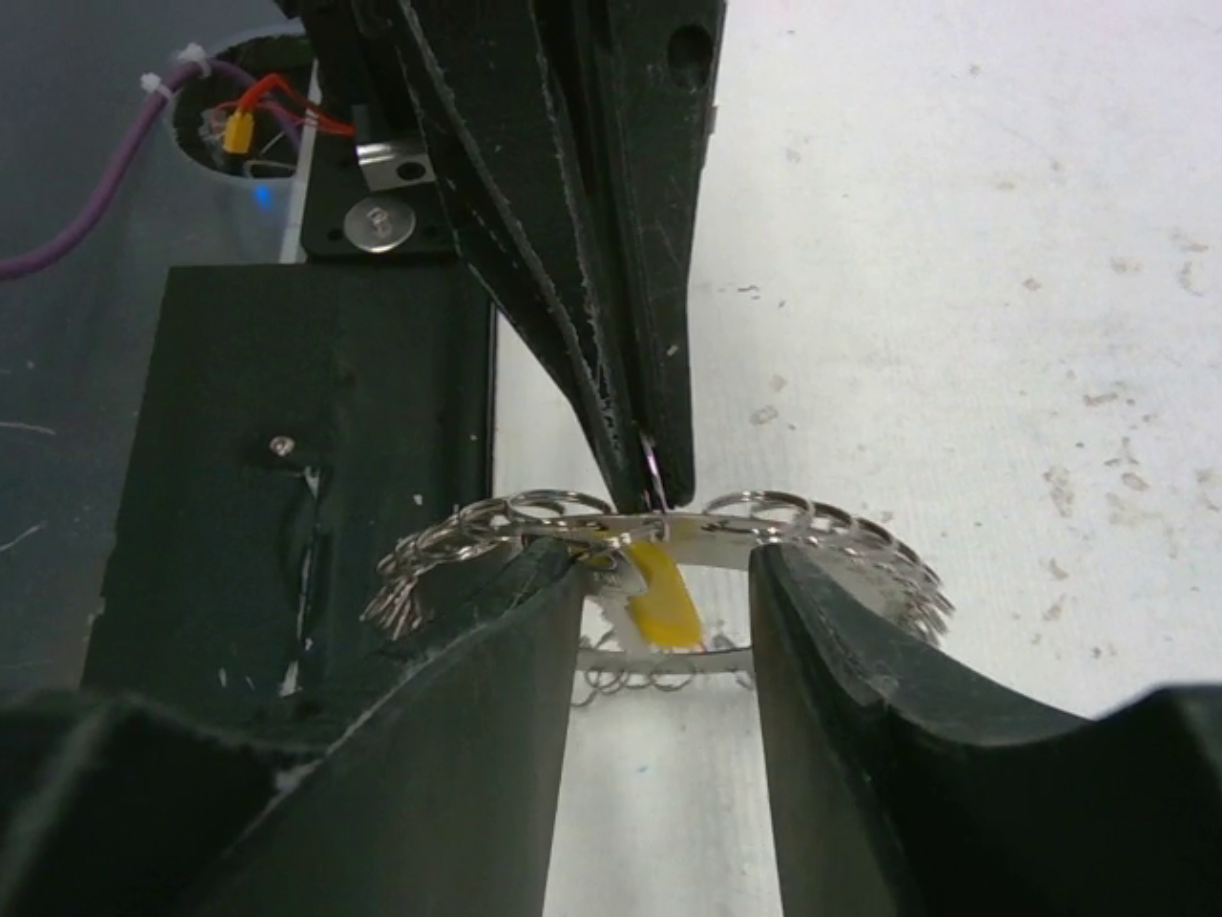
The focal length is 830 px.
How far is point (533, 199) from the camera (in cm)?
13.3
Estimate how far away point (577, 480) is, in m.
0.32
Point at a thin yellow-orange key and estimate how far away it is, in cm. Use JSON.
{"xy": [659, 610], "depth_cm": 17.5}
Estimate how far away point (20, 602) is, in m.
0.29
